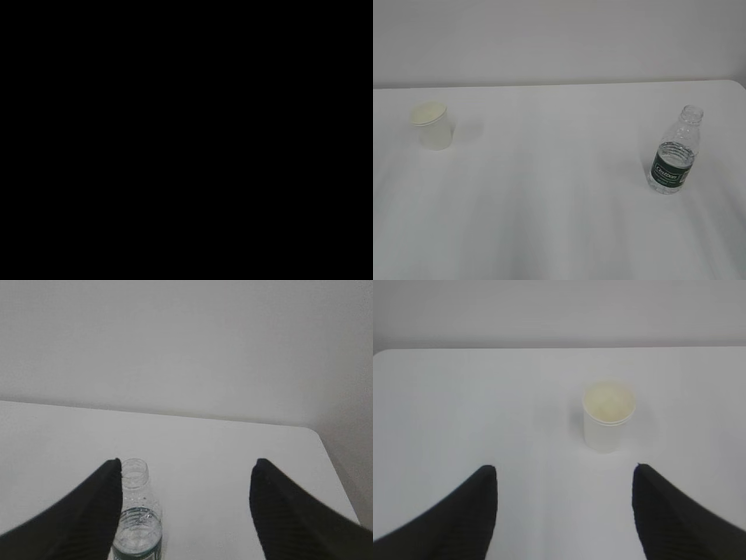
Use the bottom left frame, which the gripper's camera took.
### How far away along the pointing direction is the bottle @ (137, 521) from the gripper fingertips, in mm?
126 millimeters

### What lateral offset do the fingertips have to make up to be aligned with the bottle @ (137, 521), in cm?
4.8 centimeters left

